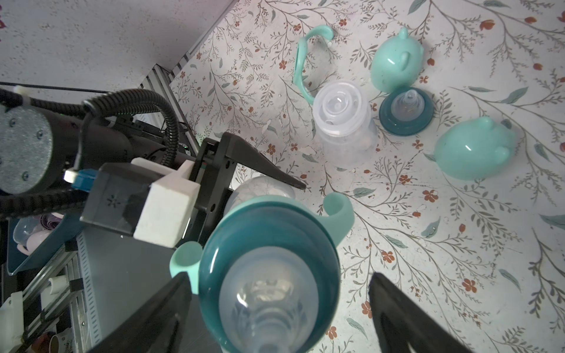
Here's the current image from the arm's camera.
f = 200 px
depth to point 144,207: 10.6 cm
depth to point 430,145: 27.5 cm
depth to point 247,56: 43.8 cm
